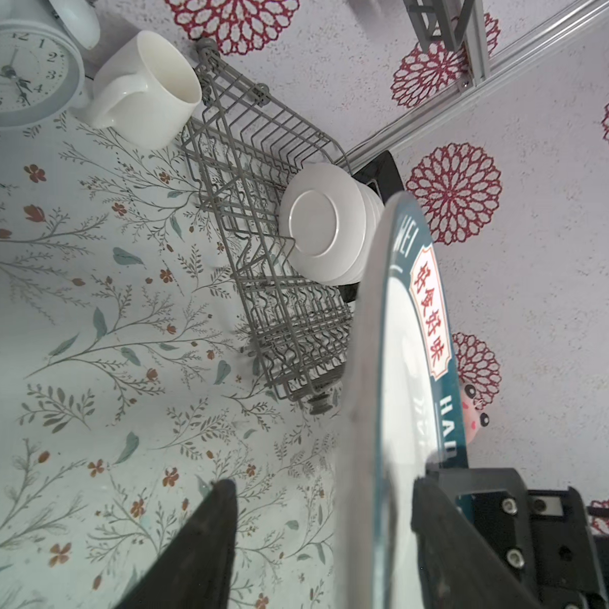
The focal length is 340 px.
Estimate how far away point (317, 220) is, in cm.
53.9
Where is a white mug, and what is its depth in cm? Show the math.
Location: (145, 96)
Edges: (117, 131), (176, 49)
Apparent span = √((176 − 117)² + (131 − 49)²) = 101 px
True span ≈ 10.8 cm
Distance = focal length × true span ÷ apparent span = 340 × 10.8 ÷ 101 = 36.4 cm
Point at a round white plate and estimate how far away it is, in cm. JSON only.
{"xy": [322, 206], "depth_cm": 53.2}
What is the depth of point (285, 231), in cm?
57.6
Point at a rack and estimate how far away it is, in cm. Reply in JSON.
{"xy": [250, 142], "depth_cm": 61.2}
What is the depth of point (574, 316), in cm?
65.2
